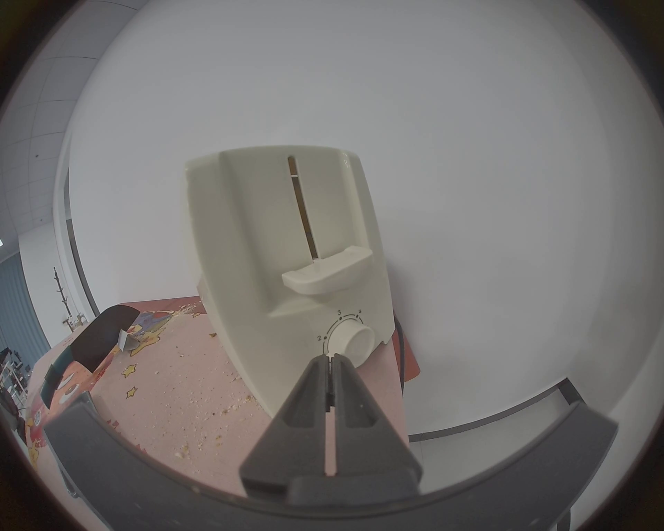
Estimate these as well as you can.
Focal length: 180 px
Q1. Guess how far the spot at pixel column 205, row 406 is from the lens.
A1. It's 0.106 m away.

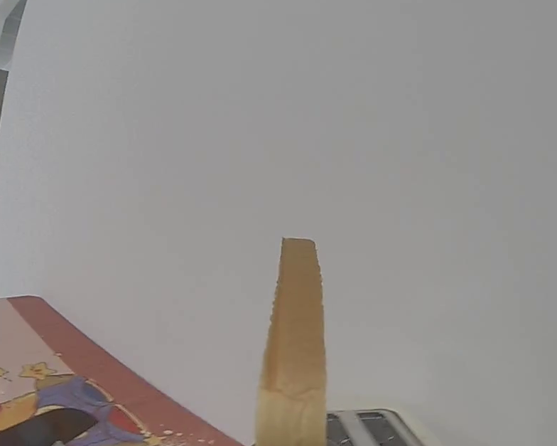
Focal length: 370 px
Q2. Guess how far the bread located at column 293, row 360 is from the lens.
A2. It's 0.071 m away.

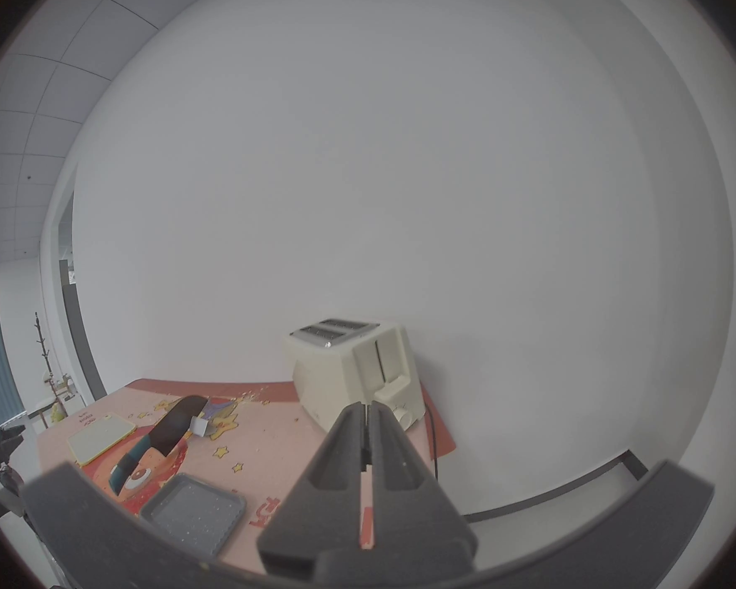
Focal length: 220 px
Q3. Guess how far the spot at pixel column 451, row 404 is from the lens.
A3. It's 0.473 m away.

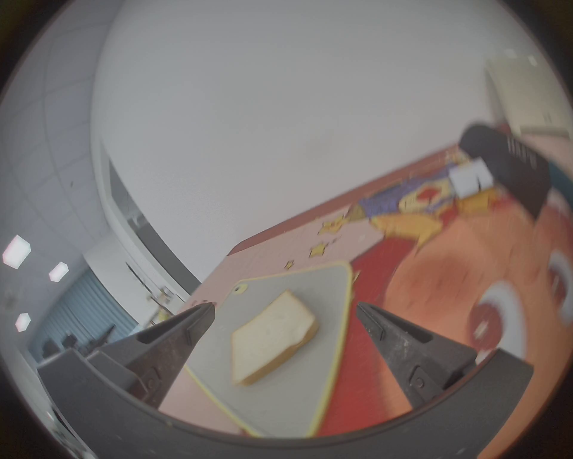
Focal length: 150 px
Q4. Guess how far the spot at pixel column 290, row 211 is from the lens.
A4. It's 0.508 m away.

